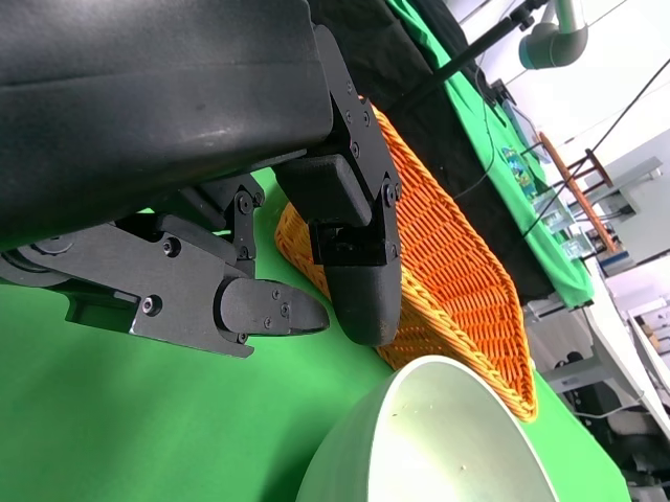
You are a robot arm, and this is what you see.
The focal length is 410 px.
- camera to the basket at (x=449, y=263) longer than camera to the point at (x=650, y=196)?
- no
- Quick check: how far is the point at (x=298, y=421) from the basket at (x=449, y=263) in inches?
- about 10.5 inches
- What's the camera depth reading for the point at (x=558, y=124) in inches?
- about 74.0 inches
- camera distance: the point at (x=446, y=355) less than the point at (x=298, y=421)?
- no
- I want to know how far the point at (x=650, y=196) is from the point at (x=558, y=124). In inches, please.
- about 28.0 inches
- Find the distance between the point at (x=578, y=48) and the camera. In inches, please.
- about 48.6 inches
